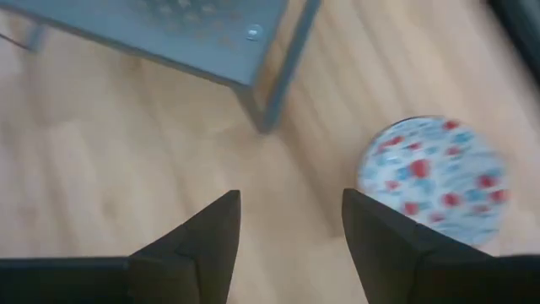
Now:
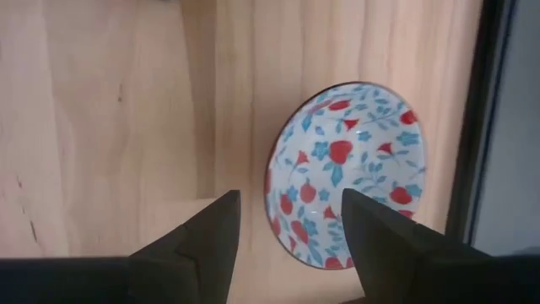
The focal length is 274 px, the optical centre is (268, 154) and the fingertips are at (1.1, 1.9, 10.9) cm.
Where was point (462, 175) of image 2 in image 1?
out of view
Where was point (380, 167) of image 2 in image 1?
[458, 169]
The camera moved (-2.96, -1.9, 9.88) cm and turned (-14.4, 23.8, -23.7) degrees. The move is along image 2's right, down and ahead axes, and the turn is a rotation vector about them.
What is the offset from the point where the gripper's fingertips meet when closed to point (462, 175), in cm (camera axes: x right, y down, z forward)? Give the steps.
In image 1: out of view, so can't triangulate
Depth: about 27.6 cm
Right of the camera: about 19.8 cm
Down from the camera: about 2.1 cm
From the fingertips = (right, down, depth) - fingertips = (19.8, 2.1, 27.6) - (1.1, 1.9, 10.9) = (18.7, 0.2, 16.7) cm
Between the fingers? no
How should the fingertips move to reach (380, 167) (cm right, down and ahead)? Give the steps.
In image 1: (458, 169)
Lens distortion: small
Corrected for the turn = (458, 169) rotated by (14.4, -23.8, 23.7) degrees = (318, 146)
Parallax in x = 318 - 380 = -62 px
Pixels from centre = 318 - 268 = 50 px
Depth = (focal length * move right - pixels from centre * move ahead) / parallax = (274 * (-2.96) - 50 * 9.88) / (-62) = (-811.04 - 494) / (-62) = -1305.04 / (-62) = 21.0 cm
Right of the camera = (x - centre x) * depth / focal length = (380 - 268) * 21.0 / 274 = 8.6 cm
Down from the camera = (y - centre y) * depth / focal length = (167 - 154) * 21.0 / 274 = 1.0 cm
From the fingertips = (right, down, depth) - fingertips = (8.6, 1.0, 21.0) - (1.1, 1.9, 10.9) = (7.5, -0.9, 10.1) cm
Between the fingers? no
